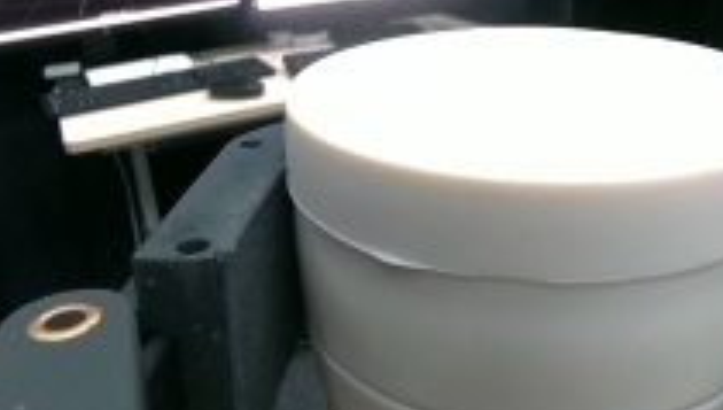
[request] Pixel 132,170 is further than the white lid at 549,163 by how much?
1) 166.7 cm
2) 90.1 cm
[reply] 1
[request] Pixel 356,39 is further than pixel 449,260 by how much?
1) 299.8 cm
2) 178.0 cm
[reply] 2
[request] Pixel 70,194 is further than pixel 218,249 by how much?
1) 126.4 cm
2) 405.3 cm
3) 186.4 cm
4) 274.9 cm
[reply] 3
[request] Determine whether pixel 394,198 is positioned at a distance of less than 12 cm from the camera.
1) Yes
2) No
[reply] 1
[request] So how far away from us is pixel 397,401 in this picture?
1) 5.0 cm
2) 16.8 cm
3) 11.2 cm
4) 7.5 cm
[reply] 4
